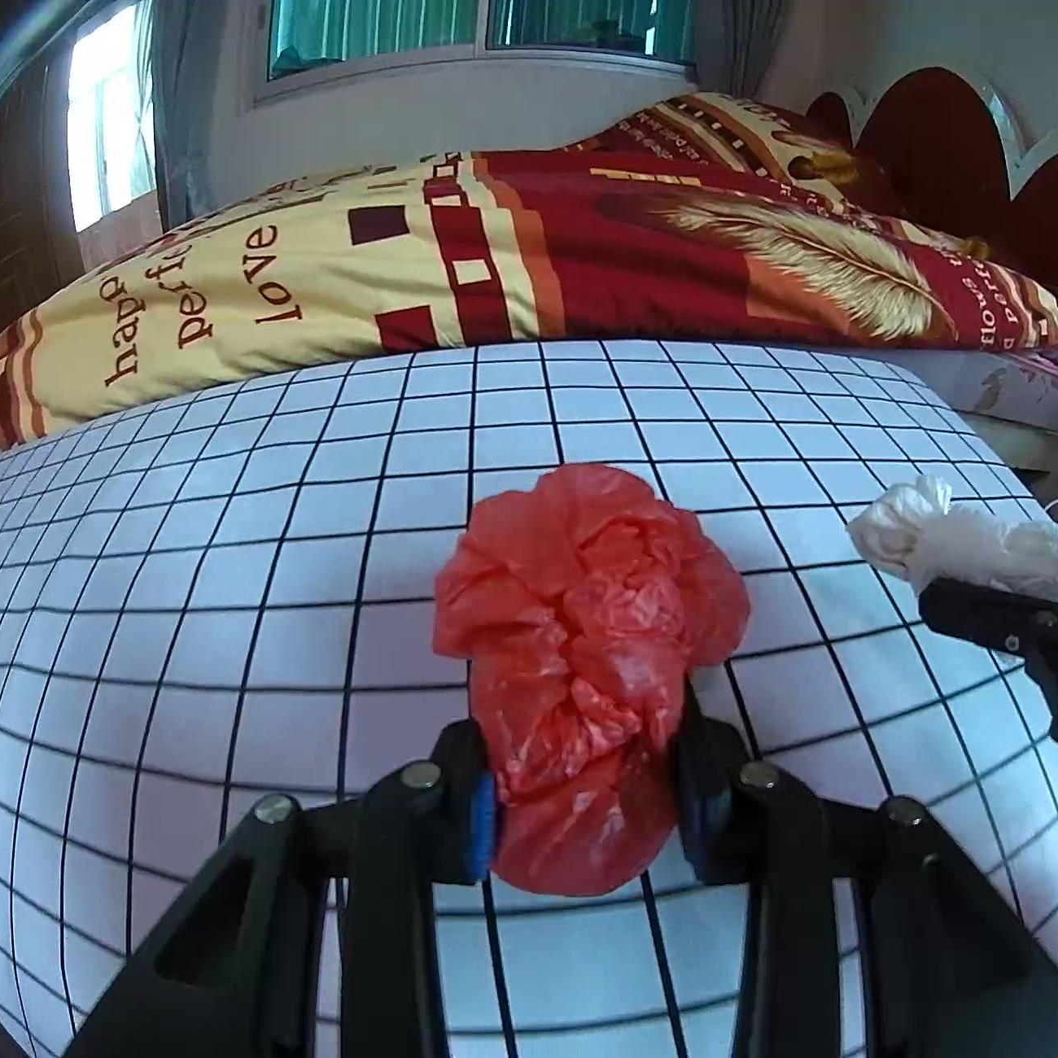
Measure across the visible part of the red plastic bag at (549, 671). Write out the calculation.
Real span ≈ 5.3 cm
Edges: (435, 630), (680, 718)
Apparent span = √((680 − 435)² + (718 − 630)²) = 260 px
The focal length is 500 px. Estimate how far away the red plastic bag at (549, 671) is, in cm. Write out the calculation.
Depth = focal length × real span / apparent span = 500 × 5.3 / 260 = 10.2 cm
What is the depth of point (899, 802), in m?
0.06
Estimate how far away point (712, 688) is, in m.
0.17
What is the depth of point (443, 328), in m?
0.34
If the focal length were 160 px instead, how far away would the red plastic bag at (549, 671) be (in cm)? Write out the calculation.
Depth = focal length × real span / apparent span = 160 × 5.3 / 260 = 3.3 cm
